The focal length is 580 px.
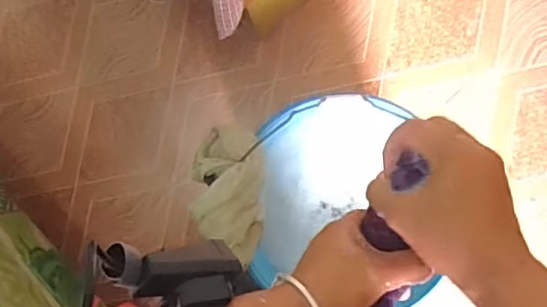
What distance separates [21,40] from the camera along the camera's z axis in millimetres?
1150

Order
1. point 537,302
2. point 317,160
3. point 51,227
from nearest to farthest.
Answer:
point 537,302 < point 317,160 < point 51,227

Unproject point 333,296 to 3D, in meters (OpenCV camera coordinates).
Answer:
(0.038, 0.093, 0.388)

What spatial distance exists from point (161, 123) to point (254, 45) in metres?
0.244

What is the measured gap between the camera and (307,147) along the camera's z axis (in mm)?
881

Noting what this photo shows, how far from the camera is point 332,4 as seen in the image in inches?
44.40

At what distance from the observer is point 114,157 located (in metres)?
1.160

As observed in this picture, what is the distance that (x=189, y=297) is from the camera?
354 millimetres

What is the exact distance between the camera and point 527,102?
112.5 cm

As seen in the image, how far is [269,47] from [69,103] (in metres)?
0.428

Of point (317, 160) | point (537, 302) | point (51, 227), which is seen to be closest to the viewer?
point (537, 302)

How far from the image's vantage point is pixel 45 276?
875 millimetres

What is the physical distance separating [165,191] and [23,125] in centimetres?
33.2

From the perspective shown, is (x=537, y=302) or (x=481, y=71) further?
(x=481, y=71)

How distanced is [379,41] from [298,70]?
6.44 inches

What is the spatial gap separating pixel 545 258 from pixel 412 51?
0.445 m

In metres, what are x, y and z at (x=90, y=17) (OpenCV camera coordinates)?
(-0.377, -0.282, 1.148)

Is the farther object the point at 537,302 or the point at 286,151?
the point at 286,151

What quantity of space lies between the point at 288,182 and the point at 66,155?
0.513 m

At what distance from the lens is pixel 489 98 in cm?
113.2

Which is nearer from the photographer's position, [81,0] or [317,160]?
[317,160]

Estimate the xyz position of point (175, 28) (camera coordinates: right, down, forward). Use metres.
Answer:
(-0.199, -0.253, 1.146)

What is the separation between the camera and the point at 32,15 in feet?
3.755
